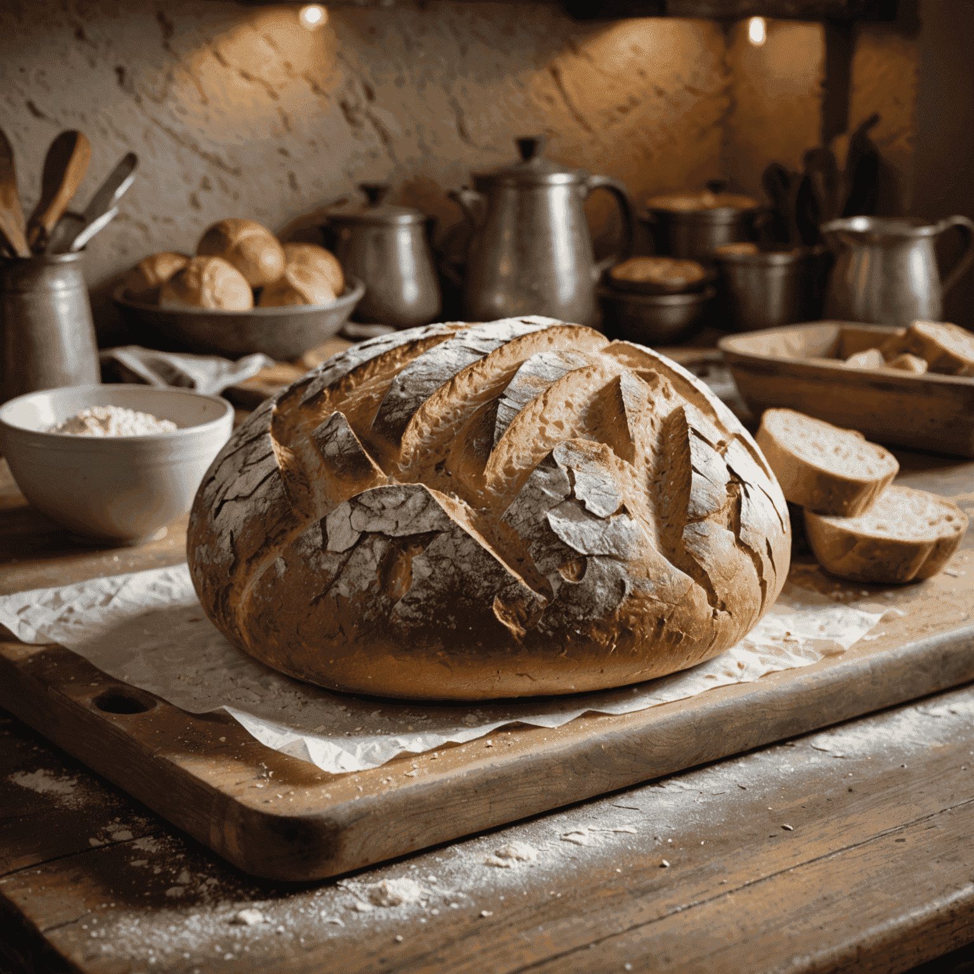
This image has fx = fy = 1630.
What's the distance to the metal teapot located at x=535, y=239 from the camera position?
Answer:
1.82m
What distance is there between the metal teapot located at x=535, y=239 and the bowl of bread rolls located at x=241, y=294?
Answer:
0.35m
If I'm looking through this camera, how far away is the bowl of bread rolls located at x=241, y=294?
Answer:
1.68m
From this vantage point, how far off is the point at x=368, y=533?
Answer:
1.09m
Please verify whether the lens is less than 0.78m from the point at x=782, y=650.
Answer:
nope
